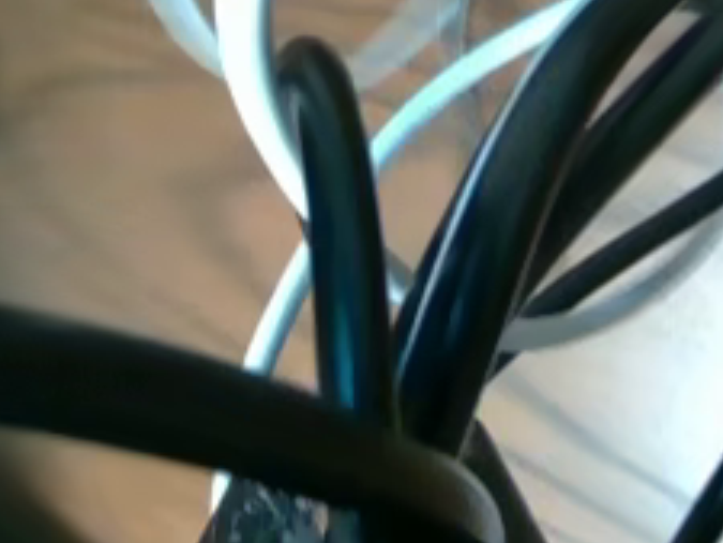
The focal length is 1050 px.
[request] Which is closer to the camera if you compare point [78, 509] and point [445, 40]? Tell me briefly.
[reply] It's point [445, 40].
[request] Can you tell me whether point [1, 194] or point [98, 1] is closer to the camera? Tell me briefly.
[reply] Point [98, 1] is closer to the camera.
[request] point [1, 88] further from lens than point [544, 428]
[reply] yes
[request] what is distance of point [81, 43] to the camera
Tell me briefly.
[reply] Point [81, 43] sits about 0.334 metres away.
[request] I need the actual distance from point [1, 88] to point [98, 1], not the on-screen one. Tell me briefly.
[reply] Looks like 0.073 metres.
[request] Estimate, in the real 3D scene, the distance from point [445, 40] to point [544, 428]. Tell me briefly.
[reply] Looks like 0.093 metres.
